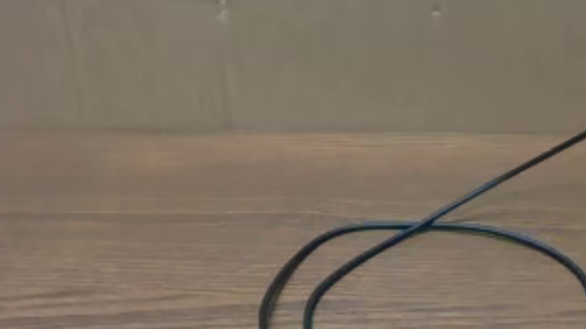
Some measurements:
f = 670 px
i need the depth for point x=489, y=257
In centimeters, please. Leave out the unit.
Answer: 43.4
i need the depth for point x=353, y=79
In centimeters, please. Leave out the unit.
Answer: 61.6
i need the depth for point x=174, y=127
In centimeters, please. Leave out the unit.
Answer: 67.0
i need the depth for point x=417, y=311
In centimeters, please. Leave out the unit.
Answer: 39.0
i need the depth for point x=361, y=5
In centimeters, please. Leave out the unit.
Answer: 58.5
